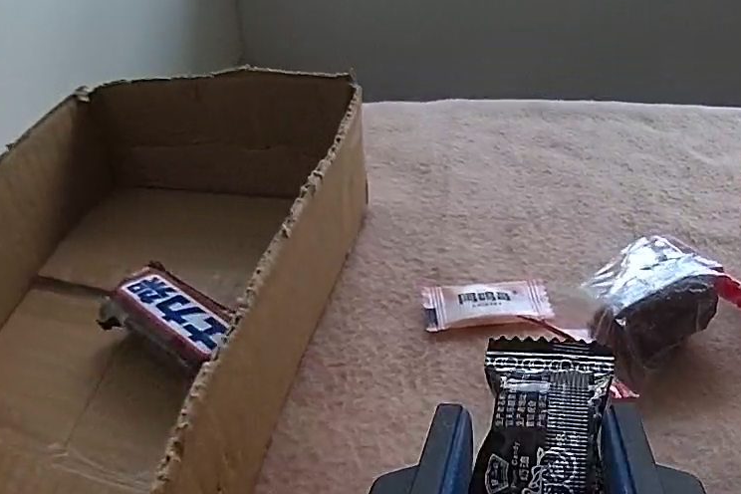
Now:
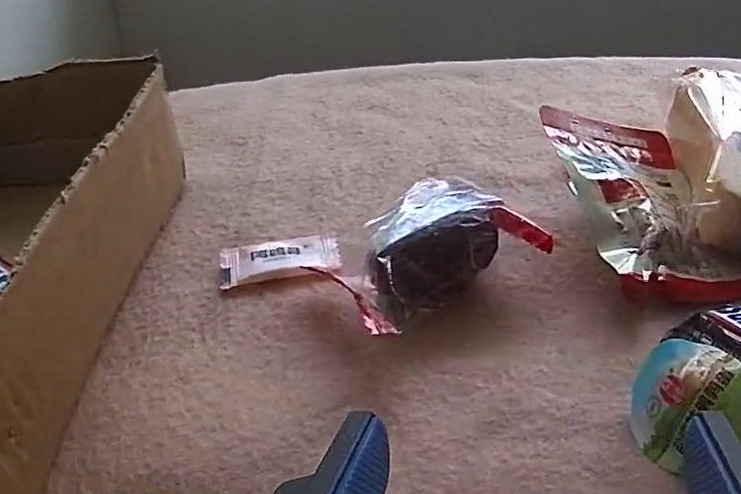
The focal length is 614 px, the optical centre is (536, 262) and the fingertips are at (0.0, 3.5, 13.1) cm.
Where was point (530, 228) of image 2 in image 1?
out of view
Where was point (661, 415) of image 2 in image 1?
out of view
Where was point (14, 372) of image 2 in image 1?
[231, 424]
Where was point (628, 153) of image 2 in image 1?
out of view
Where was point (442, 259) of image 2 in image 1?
[670, 323]
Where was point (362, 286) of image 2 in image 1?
[580, 339]
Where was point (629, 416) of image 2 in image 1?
out of view
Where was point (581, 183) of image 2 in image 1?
out of view
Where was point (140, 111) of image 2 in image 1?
[347, 136]
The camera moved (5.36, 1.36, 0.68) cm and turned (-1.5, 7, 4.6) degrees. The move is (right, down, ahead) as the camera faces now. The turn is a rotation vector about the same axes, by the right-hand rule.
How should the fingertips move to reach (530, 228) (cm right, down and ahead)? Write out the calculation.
In image 1: out of view, so can't triangulate
Depth ≈ 21.6 cm
Right of the camera = (x - centre x) * depth / focal length = (530 - 536) * 21.6 / 614 = -0.2 cm
Down from the camera = (y - centre y) * depth / focal length = (228 - 262) * 21.6 / 614 = -1.2 cm
From the fingertips = (right, down, depth) - fingertips = (-0.2, -1.2, 21.6) - (0.0, 3.5, 13.1) = (-0.2, -4.7, 8.5) cm
Between the fingers? no
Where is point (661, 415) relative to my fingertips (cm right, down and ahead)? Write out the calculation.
In image 1: out of view, so can't triangulate
Depth ≈ 17.7 cm
Right of the camera ≈ 3.7 cm
Down from the camera ≈ 4.6 cm
From the fingertips = (right, down, depth) - fingertips = (3.7, 4.6, 17.7) - (0.0, 3.5, 13.1) = (3.7, 1.1, 4.6) cm
Between the fingers? no
